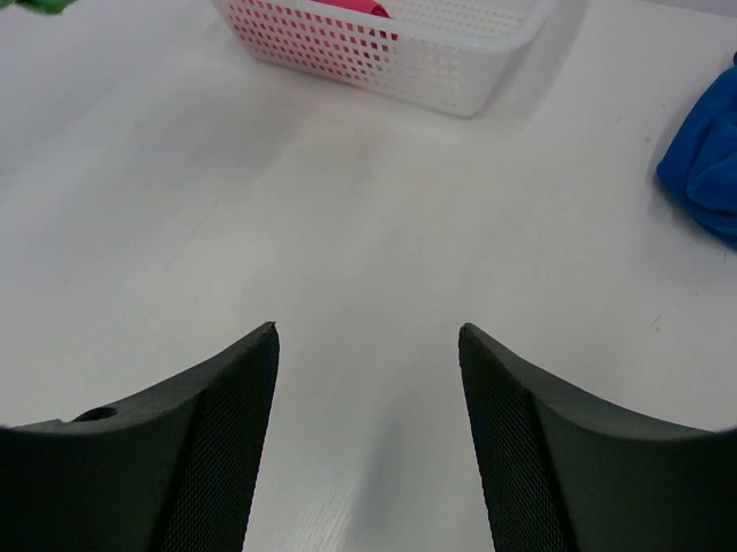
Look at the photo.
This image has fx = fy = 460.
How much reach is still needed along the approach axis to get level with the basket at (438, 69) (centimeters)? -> Roughly 30.4cm.
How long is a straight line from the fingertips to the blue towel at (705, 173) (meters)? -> 0.318m, roughly.
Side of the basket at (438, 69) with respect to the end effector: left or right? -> The answer is right.
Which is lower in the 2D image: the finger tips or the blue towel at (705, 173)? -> In the 2D image, the finger tips appear lower than the blue towel at (705, 173).
